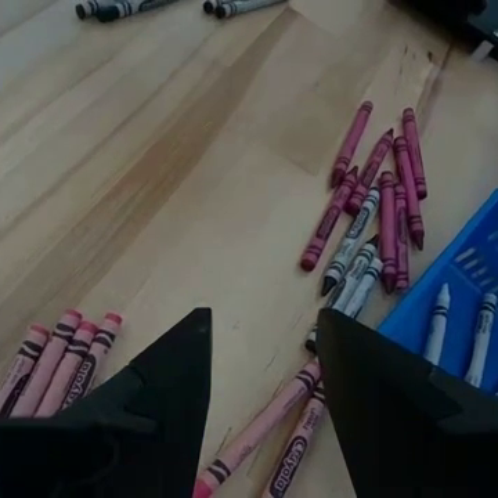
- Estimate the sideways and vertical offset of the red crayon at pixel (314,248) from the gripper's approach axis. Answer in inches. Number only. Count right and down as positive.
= (1.6, 1.2)
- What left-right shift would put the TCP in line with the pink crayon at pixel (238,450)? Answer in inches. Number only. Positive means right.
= -0.2
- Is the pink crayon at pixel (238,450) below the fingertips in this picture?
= yes
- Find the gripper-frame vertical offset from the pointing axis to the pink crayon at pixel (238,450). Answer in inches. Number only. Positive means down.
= 3.7
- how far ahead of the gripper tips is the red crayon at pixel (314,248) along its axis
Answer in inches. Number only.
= 5.8
